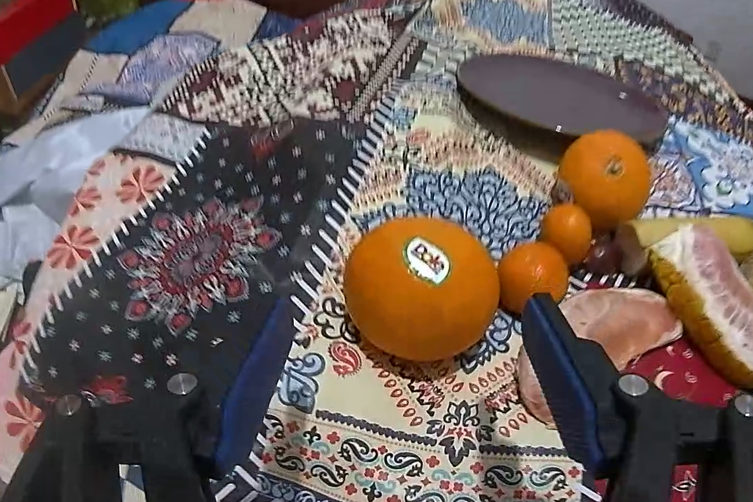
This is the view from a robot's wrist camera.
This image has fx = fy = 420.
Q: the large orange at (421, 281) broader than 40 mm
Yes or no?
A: Yes
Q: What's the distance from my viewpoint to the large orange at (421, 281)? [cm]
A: 15.0 cm
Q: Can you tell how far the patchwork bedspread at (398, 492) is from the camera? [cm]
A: 12.8 cm
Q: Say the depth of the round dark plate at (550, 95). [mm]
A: 358 mm
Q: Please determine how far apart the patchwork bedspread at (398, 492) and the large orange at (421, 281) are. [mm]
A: 82 mm
